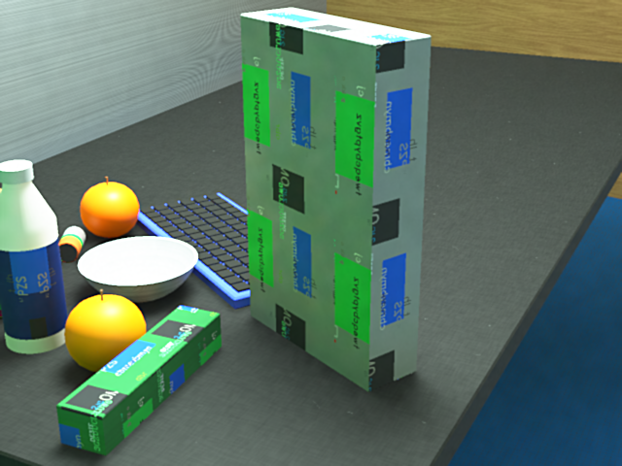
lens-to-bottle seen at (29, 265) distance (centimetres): 84.4
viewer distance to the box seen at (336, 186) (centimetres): 77.6
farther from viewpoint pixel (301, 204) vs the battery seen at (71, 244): battery seen at (71, 244)
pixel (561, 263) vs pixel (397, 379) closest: pixel (397, 379)
